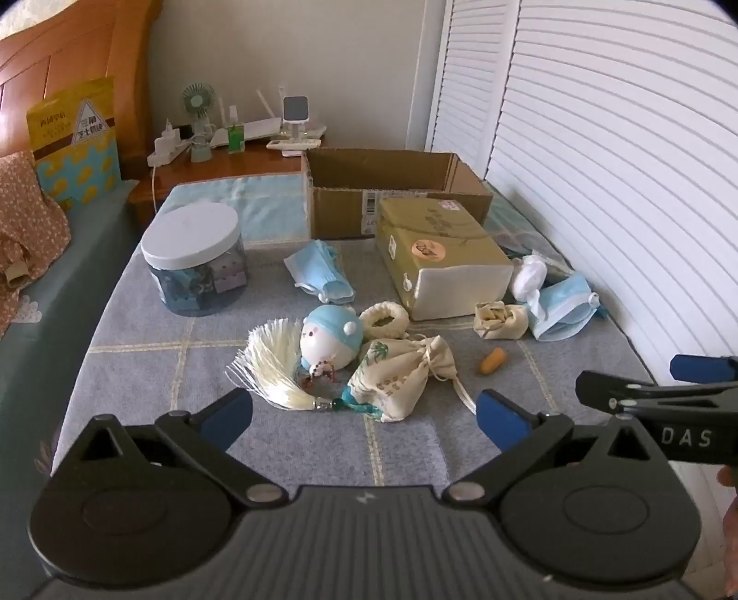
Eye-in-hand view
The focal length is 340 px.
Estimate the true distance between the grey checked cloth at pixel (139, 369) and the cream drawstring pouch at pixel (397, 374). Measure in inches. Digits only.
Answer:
8.5
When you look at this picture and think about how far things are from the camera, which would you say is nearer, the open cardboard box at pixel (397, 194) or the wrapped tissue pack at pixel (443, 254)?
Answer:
wrapped tissue pack
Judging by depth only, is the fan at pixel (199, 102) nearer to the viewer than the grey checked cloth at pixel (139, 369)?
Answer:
nope
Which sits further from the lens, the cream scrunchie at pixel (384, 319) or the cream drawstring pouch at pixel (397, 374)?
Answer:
cream scrunchie
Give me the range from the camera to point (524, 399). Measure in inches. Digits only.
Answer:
10.0
